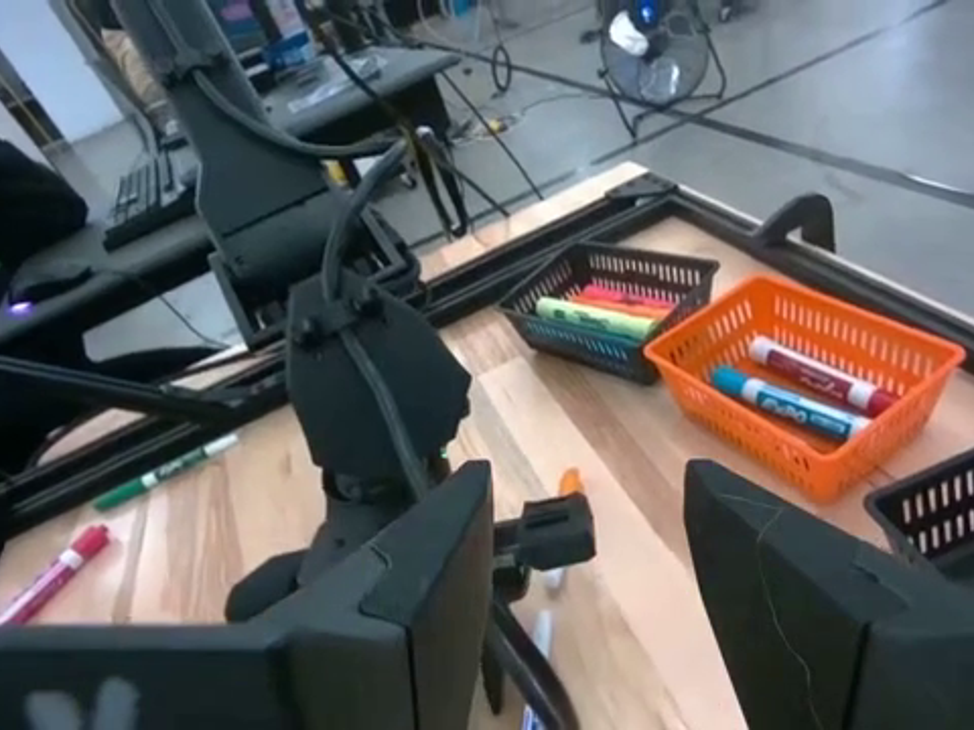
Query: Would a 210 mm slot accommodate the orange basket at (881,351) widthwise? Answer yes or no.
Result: yes
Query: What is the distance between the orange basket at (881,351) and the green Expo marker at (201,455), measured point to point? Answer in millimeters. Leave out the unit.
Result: 562
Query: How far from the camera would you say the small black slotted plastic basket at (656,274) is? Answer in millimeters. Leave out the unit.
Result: 550
